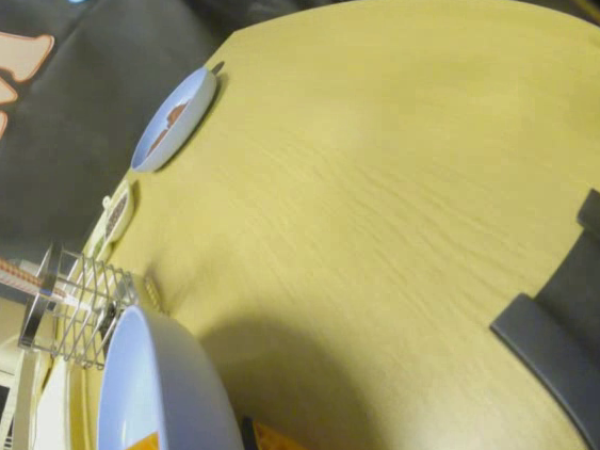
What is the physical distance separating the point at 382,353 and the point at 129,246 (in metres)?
0.363

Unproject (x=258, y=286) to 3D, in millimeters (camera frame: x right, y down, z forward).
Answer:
(-22, 38, 187)

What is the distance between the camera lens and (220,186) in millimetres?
290

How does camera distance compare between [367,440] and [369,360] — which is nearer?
[367,440]

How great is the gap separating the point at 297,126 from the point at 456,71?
0.128 meters

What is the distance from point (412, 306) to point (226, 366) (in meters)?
0.106

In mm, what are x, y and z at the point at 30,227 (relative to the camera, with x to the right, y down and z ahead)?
(-722, -28, 751)

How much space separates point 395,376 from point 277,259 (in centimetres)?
10.1

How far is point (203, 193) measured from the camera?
12.12 inches

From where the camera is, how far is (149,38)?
0.626 m

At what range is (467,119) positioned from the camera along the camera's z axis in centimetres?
14.6

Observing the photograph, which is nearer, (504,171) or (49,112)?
(504,171)

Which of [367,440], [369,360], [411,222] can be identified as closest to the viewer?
[367,440]

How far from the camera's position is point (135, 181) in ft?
1.760

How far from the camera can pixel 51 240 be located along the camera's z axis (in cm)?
79.9

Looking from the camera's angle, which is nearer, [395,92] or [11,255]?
[395,92]

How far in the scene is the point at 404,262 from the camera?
0.444 feet

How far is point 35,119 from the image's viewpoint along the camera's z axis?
630mm

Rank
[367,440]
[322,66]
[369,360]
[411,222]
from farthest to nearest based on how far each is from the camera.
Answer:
[322,66]
[411,222]
[369,360]
[367,440]

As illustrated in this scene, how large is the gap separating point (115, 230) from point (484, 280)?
0.461m

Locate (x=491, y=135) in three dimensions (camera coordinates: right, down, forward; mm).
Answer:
(86, -49, 133)

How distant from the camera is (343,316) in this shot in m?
0.139

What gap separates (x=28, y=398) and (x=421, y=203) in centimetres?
39.1
